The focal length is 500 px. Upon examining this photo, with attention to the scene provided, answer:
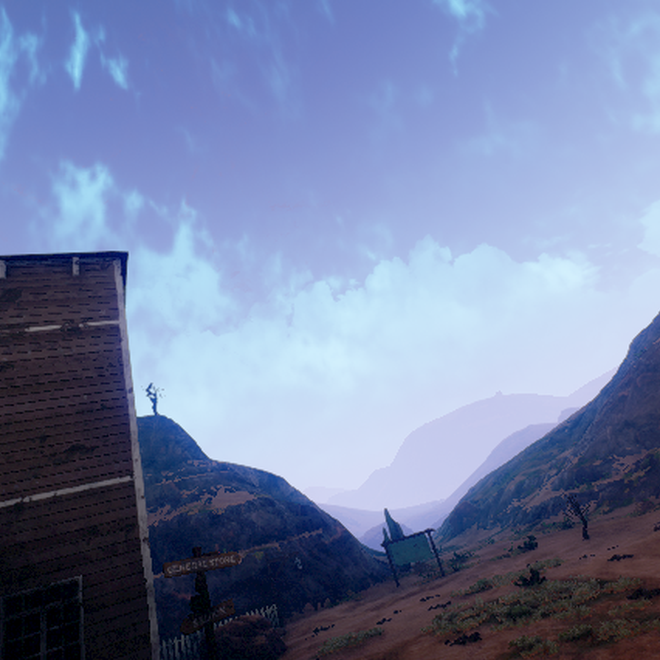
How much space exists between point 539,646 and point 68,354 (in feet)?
38.6

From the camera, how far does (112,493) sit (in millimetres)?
11102

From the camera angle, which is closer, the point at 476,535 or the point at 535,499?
the point at 535,499

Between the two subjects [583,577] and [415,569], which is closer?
[583,577]

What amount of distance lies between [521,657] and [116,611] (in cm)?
776

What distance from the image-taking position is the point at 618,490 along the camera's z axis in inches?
1372

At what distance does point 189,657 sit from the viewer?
2255cm

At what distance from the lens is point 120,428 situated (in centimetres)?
1174

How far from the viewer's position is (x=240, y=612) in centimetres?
2602

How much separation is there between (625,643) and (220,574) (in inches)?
890

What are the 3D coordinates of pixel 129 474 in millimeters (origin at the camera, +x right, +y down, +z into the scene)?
(-4606, 3208, 11390)

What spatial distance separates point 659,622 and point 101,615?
10.2m

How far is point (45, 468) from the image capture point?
10808mm

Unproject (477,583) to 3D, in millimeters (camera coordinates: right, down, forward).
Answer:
(5266, 9071, 19930)

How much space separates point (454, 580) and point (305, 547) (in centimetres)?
1000

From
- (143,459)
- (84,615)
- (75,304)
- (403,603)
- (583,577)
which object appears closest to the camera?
(84,615)

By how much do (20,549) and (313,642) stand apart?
39.0 feet

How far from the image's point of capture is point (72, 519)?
1060cm

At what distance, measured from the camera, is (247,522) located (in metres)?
33.6

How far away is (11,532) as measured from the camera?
10101 millimetres

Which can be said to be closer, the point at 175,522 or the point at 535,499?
the point at 175,522

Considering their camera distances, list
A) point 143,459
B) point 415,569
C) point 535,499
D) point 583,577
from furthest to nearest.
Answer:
point 143,459 > point 535,499 > point 415,569 > point 583,577

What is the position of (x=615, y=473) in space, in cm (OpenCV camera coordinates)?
(2001, 978, 3844)
